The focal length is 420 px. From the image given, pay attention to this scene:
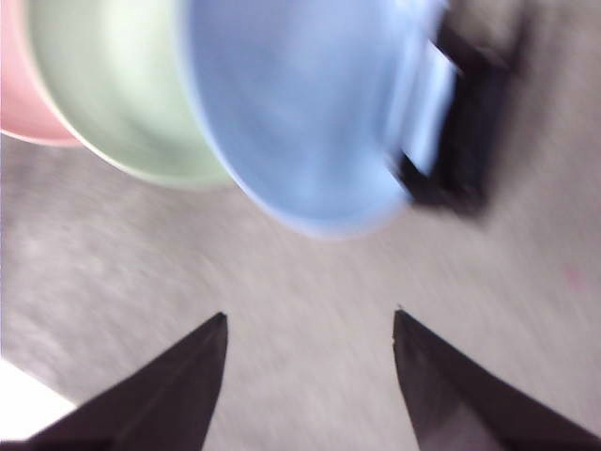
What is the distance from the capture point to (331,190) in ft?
0.900

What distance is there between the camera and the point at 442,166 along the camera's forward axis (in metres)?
0.294

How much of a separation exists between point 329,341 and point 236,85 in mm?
199

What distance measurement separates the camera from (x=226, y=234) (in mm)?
366

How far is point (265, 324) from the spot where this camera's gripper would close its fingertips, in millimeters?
231

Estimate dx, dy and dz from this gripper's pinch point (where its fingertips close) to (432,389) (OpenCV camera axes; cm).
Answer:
(2.5, 0.5, -3.4)

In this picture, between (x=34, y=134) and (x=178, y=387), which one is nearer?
(x=178, y=387)

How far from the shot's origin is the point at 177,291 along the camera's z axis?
0.375 meters

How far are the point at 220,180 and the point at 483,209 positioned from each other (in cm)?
19.1

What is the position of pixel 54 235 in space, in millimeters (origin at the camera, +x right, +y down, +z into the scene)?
(-259, 11, 436)

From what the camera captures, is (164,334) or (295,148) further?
(164,334)

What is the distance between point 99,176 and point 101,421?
403mm

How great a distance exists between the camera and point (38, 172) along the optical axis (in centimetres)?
45.6

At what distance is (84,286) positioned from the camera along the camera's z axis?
0.414 m

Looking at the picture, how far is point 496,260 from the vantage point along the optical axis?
0.295 meters

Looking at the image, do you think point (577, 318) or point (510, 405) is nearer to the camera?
point (510, 405)

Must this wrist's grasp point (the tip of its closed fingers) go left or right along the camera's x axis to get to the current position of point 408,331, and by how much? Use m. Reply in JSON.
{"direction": "right", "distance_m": 0.024}

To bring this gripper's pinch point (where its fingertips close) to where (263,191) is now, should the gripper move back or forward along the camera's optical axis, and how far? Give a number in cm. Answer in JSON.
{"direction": "forward", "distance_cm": 11.0}

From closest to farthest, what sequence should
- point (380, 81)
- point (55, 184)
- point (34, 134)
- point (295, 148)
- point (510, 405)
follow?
1. point (510, 405)
2. point (295, 148)
3. point (380, 81)
4. point (34, 134)
5. point (55, 184)

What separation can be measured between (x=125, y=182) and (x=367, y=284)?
10.05 inches

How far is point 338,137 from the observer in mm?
285

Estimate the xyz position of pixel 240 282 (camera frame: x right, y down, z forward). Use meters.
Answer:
(-0.057, 0.049, 0.356)

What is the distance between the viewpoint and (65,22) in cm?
28.6

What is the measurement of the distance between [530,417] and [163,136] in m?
0.308

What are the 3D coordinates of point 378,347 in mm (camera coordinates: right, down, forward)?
(53, 91, 315)

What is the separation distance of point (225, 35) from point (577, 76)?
0.782ft

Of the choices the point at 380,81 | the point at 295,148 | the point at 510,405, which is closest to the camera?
the point at 510,405
